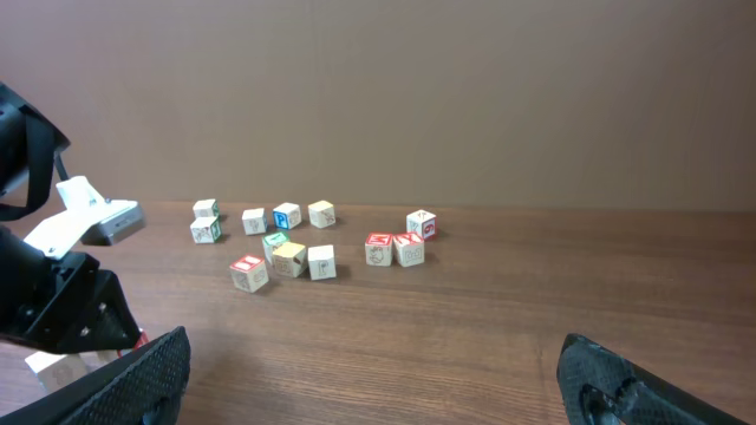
Would the red-faced cube near [248, 267] have to shift to the right or to the left to be centred horizontally in the shot?
Right
What displacement of the cream cube near [321, 259], in camera-frame left/right, up/down and forward/back, would make it coincide with the red-faced cube near [248, 267]? A rough figure will do.
Left 3 inches; down 0 inches; back 0 inches
With fingers that open to 3 inches, is the red-faced cube near [248, 267] narrow enough for the gripper to close around it?
Yes
